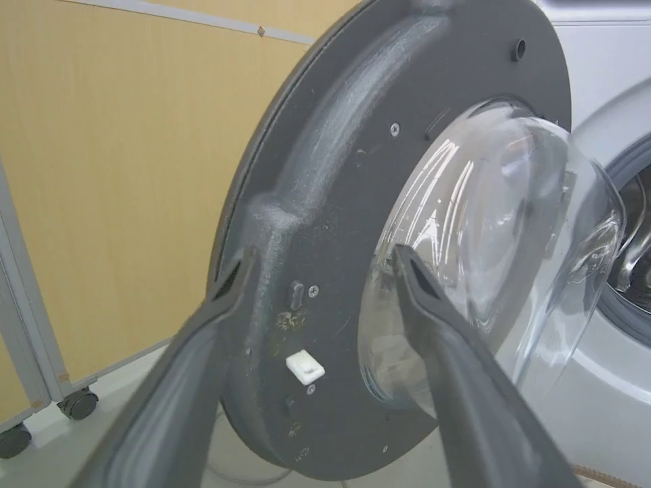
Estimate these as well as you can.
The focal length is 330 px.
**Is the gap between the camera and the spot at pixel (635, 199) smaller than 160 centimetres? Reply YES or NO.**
YES

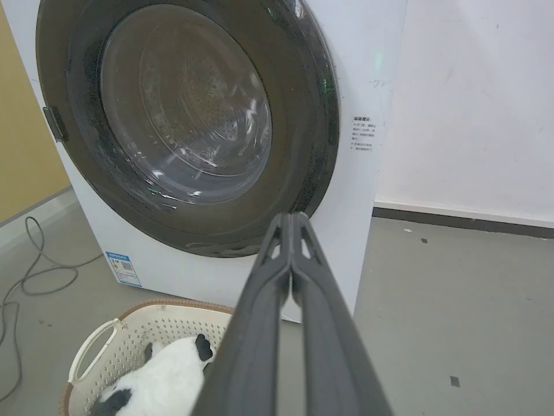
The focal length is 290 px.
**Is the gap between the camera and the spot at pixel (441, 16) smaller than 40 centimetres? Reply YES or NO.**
NO

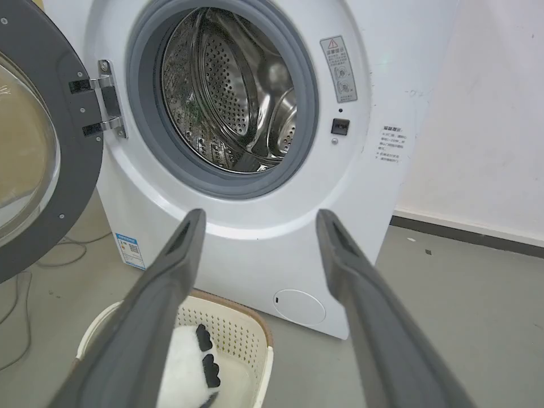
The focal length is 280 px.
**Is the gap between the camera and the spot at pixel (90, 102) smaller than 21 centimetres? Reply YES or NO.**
NO

